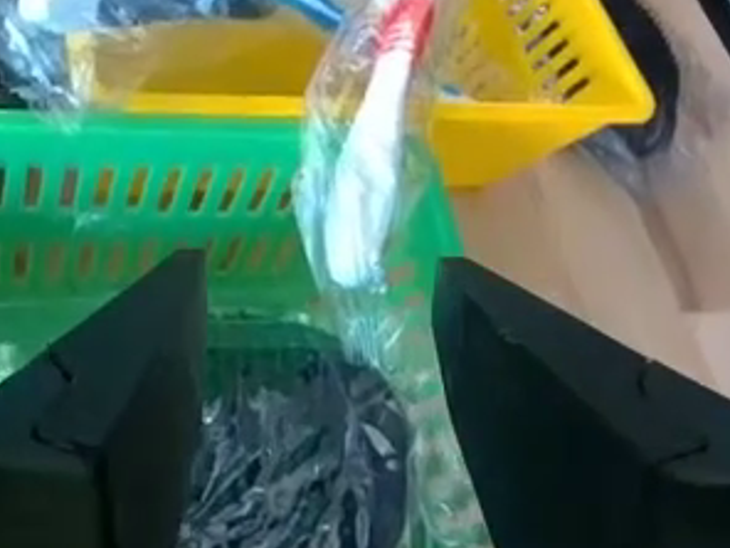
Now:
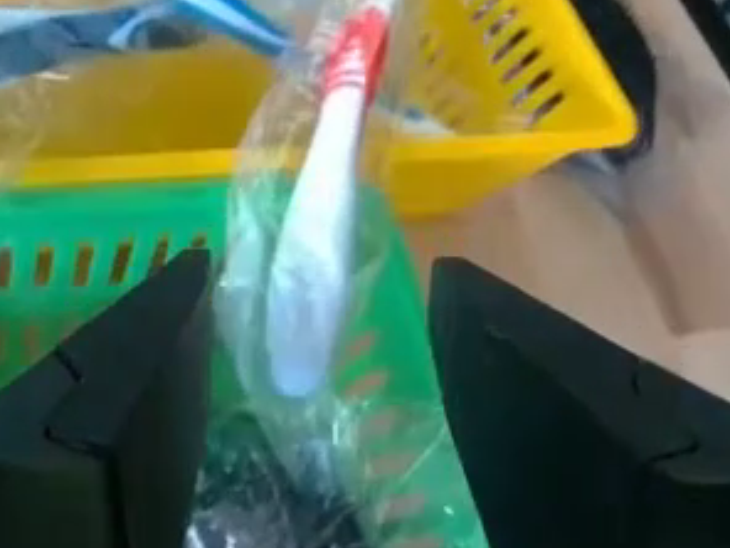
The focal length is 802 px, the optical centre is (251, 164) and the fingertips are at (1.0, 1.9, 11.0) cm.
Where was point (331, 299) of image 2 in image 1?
[386, 204]
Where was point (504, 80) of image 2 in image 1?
[535, 68]
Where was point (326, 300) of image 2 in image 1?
[382, 203]
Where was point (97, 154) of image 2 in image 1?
[190, 92]
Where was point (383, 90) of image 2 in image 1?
[428, 59]
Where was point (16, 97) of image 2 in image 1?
[125, 40]
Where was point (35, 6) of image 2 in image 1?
out of view
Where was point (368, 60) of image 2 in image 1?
[416, 30]
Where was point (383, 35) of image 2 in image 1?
[429, 11]
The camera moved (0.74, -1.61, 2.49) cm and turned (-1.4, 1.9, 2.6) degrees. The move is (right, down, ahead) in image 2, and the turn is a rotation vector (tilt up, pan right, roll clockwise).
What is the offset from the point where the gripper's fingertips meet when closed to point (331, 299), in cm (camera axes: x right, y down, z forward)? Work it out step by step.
Same point in image 1: (386, 204)
Lens distortion: small
Corrected for the turn = (386, 204) rotated by (1.4, -1.9, -2.6) degrees = (360, 179)
Shift in y = 179 - 299 = -120 px
Pixels from centre = 179 - 164 = 15 px
Depth = (focal length · move down - pixels from centre · move ahead) / shift = (802 · (-1.61) - 15 · 2.49) / (-120) = (-1291.22 - 37.35) / (-120) = -1328.57 / (-120) = 11.1 cm
Right of the camera = (x - centre x) · depth / focal length = (331 - 251) · 11.1 / 802 = 1.1 cm
Down from the camera = (y - centre y) · depth / focal length = (299 - 164) · 11.1 / 802 = 1.9 cm
From the fingertips = (right, down, depth) - fingertips = (1.1, 1.9, 11.1) - (1.0, 1.9, 11.0) = (0.1, 0.0, 0.1) cm
Is that point where the fingertips would close? yes
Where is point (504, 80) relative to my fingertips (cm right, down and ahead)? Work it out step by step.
Same point in image 1: (535, 68)
Lens distortion: small
Corrected for the turn = (535, 68) rotated by (1.4, -1.9, -2.6) degrees = (501, 37)
Shift in y = 37 - 80 = -43 px
Pixels from centre = 37 - 164 = -127 px
Depth = (focal length · move down - pixels from centre · move ahead) / shift = (802 · (-1.61) - (-127) · 2.49) / (-43) = (-1291.22 - (-316.23)) / (-43) = -974.99 / (-43) = 22.7 cm
Right of the camera = (x - centre x) · depth / focal length = (504 - 251) · 22.7 / 802 = 7.2 cm
Down from the camera = (y - centre y) · depth / focal length = (80 - 164) · 22.7 / 802 = -2.4 cm
From the fingertips = (right, down, depth) - fingertips = (7.2, -2.4, 22.7) - (1.0, 1.9, 11.0) = (6.2, -4.3, 11.7) cm
Is that point where the fingertips would close? no
